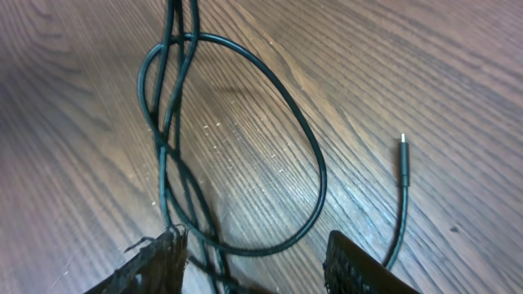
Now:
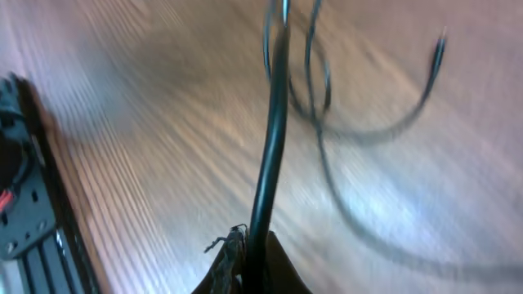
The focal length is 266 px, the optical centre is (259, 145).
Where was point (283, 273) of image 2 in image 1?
on the gripper
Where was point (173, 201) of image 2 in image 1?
[38, 248]
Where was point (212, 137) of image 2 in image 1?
[96, 166]
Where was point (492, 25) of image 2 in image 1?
[420, 45]
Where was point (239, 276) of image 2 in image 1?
on the gripper
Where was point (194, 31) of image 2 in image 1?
[95, 35]
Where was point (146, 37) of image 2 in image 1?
[39, 40]
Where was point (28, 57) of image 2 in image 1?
out of view
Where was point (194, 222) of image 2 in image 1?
[59, 278]
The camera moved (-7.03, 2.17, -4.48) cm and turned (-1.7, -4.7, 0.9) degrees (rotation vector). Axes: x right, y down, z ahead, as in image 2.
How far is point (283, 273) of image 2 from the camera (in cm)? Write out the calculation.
In image 1: it moves with the camera, so can't triangulate
Depth by eye ≈ 6.3 cm
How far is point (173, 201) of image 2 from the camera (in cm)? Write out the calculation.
In image 1: (38, 248)
Lens distortion: small
Corrected for the turn = (38, 248) rotated by (1.7, 4.7, -0.9) degrees = (76, 236)
Disparity in x = 76 - 173 = -97 px
Pixels from centre = 76 - 259 = -183 px
Depth = (focal length · move right - pixels from centre · move ahead) / disparity = (266 · (-7.03) - (-183) · (-4.48)) / (-97) = (-1869.98 - 819.84) / (-97) = -2689.82 / (-97) = 27.7 cm
